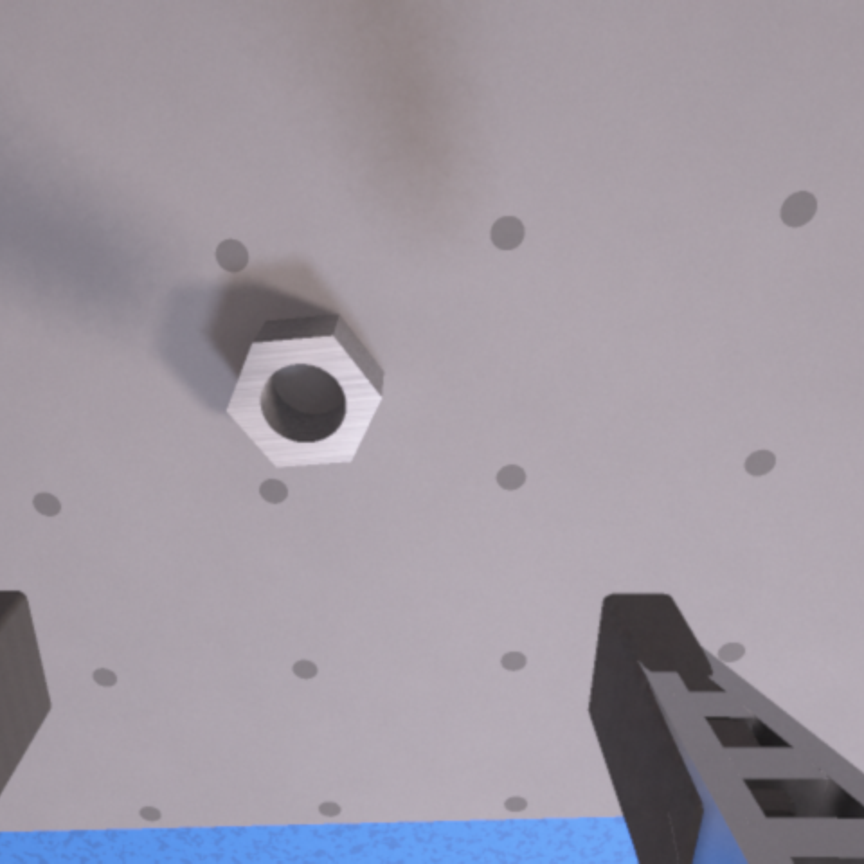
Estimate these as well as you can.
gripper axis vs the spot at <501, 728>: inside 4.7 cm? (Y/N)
N
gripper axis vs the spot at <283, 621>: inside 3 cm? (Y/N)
N
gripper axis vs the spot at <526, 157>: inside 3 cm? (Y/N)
N
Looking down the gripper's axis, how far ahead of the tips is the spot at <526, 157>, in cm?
6.2 cm ahead.
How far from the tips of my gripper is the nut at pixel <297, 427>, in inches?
2.3 in in a straight line.
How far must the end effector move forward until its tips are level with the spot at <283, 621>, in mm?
69 mm along the approach axis.
